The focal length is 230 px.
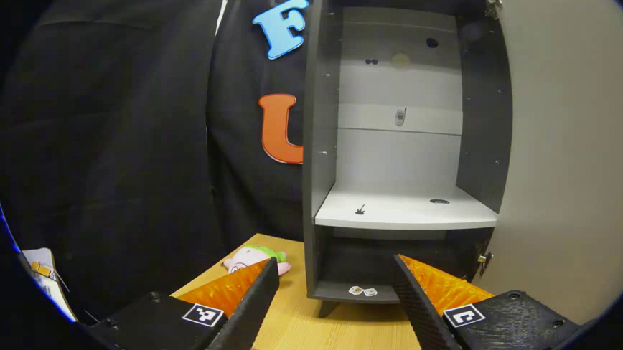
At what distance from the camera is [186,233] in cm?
83.0

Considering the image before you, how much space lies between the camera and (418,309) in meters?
0.087

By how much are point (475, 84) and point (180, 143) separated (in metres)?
0.970

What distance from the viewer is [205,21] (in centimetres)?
68.6

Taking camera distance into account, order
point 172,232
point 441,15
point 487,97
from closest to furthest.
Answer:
point 487,97, point 441,15, point 172,232

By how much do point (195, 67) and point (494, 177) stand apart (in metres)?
1.040

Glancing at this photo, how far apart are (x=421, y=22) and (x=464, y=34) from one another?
13.3 centimetres

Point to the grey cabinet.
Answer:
(323, 115)

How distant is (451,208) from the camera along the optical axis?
361 millimetres

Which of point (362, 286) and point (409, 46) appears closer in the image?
point (362, 286)

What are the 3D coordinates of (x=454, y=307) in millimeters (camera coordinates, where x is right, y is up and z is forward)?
(62, -72, 72)

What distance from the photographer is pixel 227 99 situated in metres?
0.828

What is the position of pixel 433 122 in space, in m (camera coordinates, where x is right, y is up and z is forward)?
(0.306, 0.150, 0.502)

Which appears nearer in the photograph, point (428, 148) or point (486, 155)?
point (486, 155)

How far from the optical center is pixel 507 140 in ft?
0.894

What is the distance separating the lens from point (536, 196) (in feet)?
0.606

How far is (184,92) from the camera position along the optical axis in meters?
0.732

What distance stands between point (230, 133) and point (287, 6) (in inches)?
26.41
